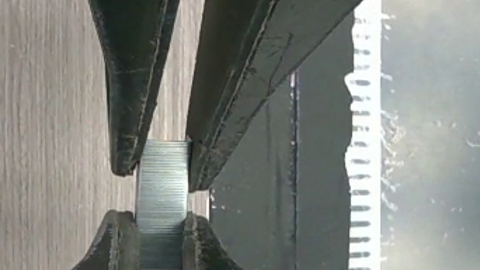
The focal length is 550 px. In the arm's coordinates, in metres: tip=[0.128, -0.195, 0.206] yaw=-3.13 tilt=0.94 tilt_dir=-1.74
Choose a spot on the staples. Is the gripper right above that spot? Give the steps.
Staples: at (164, 198)
Where the gripper would land: (158, 228)
Gap right in the image ≈ -0.002 m
Gap up in the image ≈ 0.008 m
Image right, in the arm's axes = (cos(yaw), sin(yaw)) = (cos(-3.13), sin(-3.13)) = (-1.000, -0.012)
Image up, in the arm's axes = (-sin(yaw), cos(yaw)) = (0.012, -1.000)
Move = gap right × image right + gap up × image up = -0.002 × (-1.000, -0.012) + 0.008 × (0.012, -1.000) = (0.002, -0.008) m
New position = tip + move = (0.128, -0.195) + (0.002, -0.008) = (0.130, -0.203) m
Distance to move = √(0.002² + (-0.008)²) = 0.008 m
Lined up (within 0.02 m)? 0.008 < 0.02, so yes
